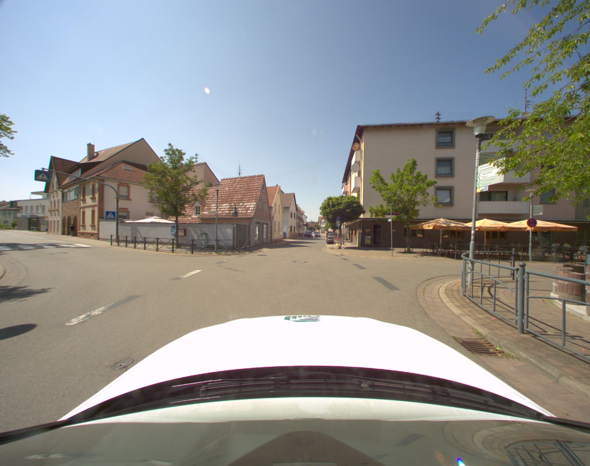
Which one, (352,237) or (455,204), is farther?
(352,237)

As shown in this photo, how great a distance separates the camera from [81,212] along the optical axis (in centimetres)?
2856

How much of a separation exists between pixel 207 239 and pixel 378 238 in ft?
58.5

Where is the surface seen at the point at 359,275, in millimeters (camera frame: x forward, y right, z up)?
(7566, 2088, -1479)

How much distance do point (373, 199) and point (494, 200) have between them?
12.0 m

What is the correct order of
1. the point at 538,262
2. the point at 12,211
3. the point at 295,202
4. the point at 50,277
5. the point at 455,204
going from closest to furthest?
the point at 50,277 < the point at 538,262 < the point at 455,204 < the point at 295,202 < the point at 12,211

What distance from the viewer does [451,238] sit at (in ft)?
70.9

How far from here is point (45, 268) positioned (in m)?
8.91

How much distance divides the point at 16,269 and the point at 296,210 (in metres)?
42.4

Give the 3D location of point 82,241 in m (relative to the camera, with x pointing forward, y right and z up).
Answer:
(24.57, -24.15, -1.03)

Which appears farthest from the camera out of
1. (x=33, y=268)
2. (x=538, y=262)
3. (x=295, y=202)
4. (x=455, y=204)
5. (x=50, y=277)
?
(x=295, y=202)

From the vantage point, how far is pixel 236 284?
6.24 metres

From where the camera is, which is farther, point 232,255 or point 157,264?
point 232,255

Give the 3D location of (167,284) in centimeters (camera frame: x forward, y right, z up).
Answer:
(616, -368, -146)

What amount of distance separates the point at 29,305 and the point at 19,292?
1.74 meters

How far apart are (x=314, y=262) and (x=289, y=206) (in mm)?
30475

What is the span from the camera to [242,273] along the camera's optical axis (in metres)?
7.48

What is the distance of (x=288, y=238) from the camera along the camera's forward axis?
3995 cm

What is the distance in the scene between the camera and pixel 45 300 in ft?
16.3

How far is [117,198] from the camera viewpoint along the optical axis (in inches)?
1045

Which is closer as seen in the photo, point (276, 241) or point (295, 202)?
point (276, 241)

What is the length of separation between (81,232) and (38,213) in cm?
4337

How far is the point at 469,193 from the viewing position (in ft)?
70.2
